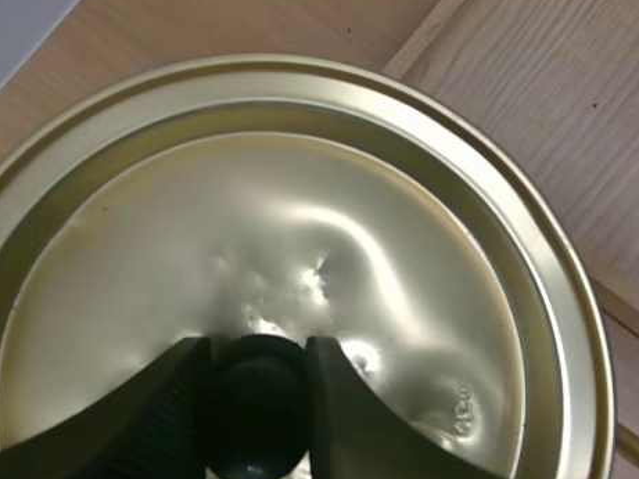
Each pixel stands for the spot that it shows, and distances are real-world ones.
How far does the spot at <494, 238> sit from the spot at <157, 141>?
About 3.6 inches.
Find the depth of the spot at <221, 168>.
About 5.6 inches.
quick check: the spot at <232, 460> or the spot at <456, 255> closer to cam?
The spot at <232, 460>.
